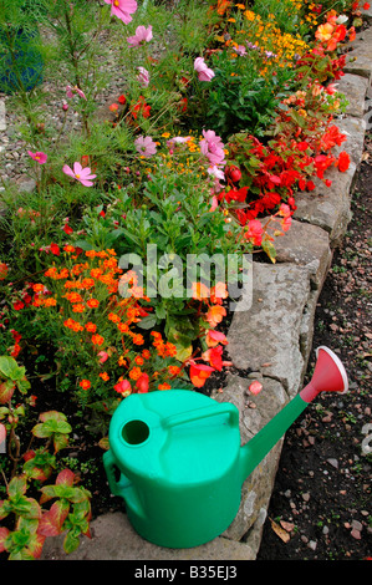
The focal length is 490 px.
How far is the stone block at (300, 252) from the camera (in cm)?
231.4
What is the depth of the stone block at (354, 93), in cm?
346.1
